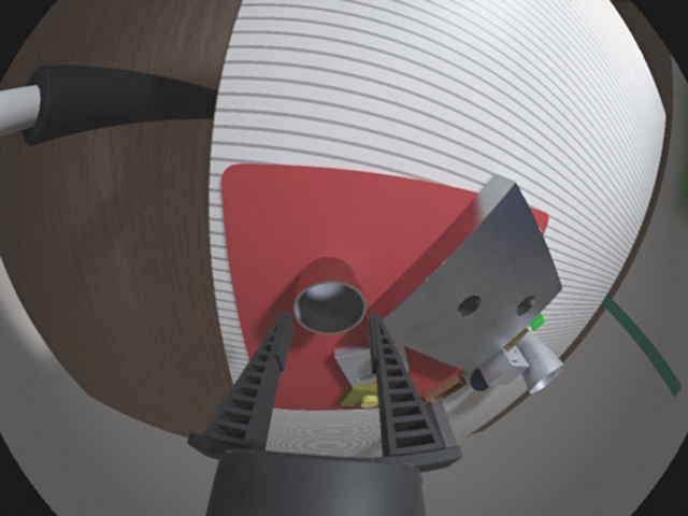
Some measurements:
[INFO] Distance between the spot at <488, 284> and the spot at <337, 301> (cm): 14.3 centimeters
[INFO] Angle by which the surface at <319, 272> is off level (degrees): 87 degrees
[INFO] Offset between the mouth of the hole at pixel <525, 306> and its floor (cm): 1.3 centimeters
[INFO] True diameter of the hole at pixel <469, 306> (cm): 2.7 centimeters
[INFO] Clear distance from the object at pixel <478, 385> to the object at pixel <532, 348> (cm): 5.0 centimeters
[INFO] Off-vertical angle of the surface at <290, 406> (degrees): 88 degrees
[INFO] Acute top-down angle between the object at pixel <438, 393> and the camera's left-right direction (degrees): 48 degrees
